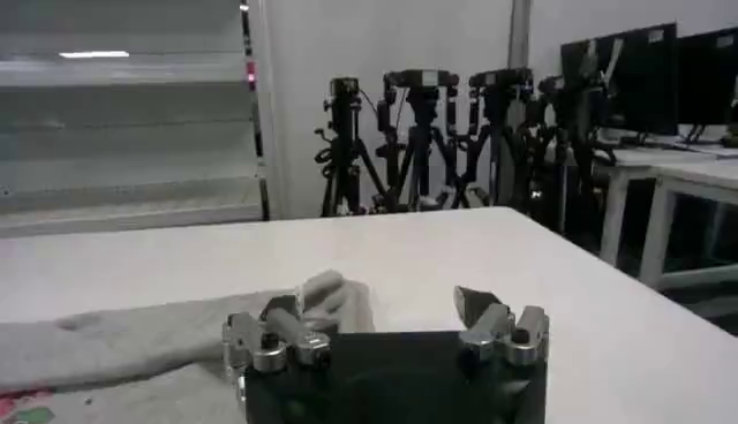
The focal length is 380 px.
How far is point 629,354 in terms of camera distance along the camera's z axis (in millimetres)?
316

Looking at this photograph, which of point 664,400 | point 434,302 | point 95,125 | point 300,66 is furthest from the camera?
point 300,66

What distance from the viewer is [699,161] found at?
45.89 inches

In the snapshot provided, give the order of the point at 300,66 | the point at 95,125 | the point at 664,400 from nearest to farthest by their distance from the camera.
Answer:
the point at 664,400 < the point at 95,125 < the point at 300,66

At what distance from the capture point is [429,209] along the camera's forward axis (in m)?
1.323

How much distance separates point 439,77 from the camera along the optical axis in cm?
124.1

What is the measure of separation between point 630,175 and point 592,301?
3.479 ft

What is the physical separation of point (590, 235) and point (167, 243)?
137.1cm

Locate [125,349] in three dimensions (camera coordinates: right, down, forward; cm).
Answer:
(-21.6, 11.3, 32.8)

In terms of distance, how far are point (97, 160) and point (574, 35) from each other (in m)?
2.017

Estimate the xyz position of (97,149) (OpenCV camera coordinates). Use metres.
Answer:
(-0.931, -0.235, 1.273)

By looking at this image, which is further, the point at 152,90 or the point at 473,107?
the point at 473,107

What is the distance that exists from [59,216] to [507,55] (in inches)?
69.48

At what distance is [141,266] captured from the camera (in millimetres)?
523

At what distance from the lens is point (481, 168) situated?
1.603 meters

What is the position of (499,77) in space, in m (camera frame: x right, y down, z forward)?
(0.408, -0.457, 1.230)

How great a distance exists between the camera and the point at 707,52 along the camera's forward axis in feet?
4.434

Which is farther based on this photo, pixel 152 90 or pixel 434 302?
pixel 152 90

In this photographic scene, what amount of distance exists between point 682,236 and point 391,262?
6.969ft

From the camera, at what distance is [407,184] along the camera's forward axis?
1301mm

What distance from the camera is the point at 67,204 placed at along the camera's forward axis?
3.693 ft

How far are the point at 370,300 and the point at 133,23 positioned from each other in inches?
52.87

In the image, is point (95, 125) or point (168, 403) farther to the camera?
point (95, 125)
